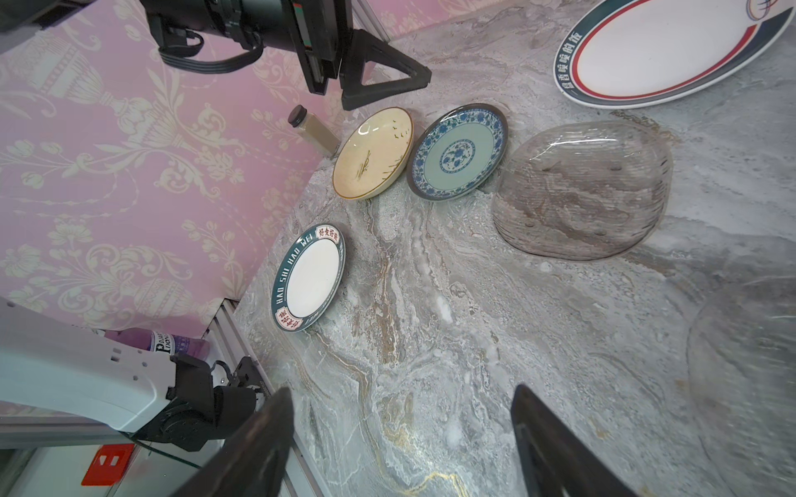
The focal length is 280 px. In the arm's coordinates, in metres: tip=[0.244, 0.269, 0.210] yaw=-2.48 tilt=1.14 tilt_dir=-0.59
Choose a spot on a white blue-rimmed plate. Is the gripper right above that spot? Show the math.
White blue-rimmed plate: at (457, 154)
Going straight down, the gripper lands at: (533, 420)
Gap right in the image ≈ -0.021 m
Gap up in the image ≈ 0.309 m
Image right, in the arm's axes = (cos(yaw), sin(yaw)) = (cos(-2.48), sin(-2.48)) = (-0.789, -0.614)
Image up, in the arm's axes = (-sin(yaw), cos(yaw)) = (0.614, -0.789)
Move = gap right · image right + gap up · image up = -0.021 · (-0.789, -0.614) + 0.309 · (0.614, -0.789) = (0.206, -0.231) m
New position = tip + move = (0.244, 0.269) + (0.206, -0.231) = (0.450, 0.038) m
Distance to move = √(0.206² + (-0.231)²) = 0.310 m
Lined up (within 0.02 m)? 0.310 ≥ 0.02, so no
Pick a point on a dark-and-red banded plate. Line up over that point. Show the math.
Dark-and-red banded plate: at (642, 52)
Going straight down, the gripper lands at: (533, 420)
Gap right in the image ≈ 0.200 m
Gap up in the image ≈ 0.317 m
Image right, in the arm's axes = (cos(yaw), sin(yaw)) = (cos(-2.48), sin(-2.48)) = (-0.789, -0.614)
Image up, in the arm's axes = (-sin(yaw), cos(yaw)) = (0.614, -0.789)
Move = gap right · image right + gap up · image up = 0.200 · (-0.789, -0.614) + 0.317 · (0.614, -0.789) = (0.037, -0.373) m
New position = tip + move = (0.244, 0.269) + (0.037, -0.373) = (0.281, -0.104) m
Distance to move = √(0.037² + (-0.373)²) = 0.375 m
Lined up to begin with (within 0.02 m)? 0.375 ≥ 0.02, so no
